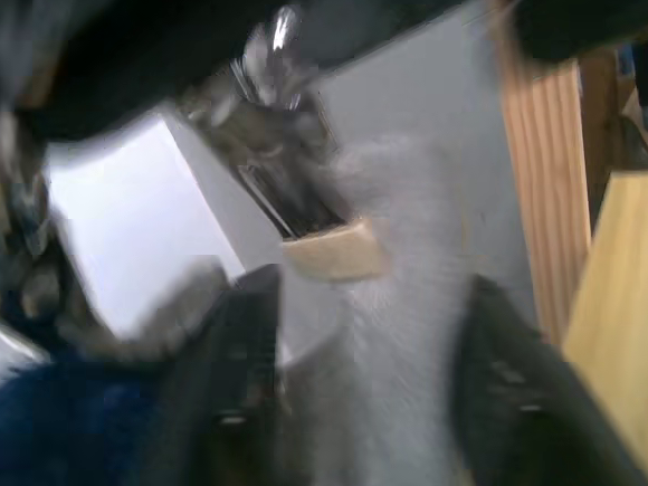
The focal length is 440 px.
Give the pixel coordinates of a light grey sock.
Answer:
(402, 336)

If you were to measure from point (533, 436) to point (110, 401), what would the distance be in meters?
0.06

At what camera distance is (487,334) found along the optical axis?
7.6 centimetres

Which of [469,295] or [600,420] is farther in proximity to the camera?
[469,295]

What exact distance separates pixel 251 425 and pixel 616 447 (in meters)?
0.05

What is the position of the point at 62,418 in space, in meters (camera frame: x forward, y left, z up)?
(0.066, 0.040, -0.027)

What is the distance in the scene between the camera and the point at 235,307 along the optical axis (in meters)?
0.08

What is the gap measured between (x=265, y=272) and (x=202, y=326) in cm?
2.0

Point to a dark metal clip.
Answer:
(286, 181)

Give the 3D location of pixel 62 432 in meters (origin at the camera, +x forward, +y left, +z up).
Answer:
(0.064, 0.039, -0.028)

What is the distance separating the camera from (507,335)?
0.07 metres

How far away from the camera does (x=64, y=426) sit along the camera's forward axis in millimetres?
65

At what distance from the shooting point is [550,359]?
6.9cm

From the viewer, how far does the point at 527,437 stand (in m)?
0.06

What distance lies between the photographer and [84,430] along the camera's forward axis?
65 mm

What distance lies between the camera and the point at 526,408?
0.06m

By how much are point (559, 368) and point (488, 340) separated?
1.1 centimetres
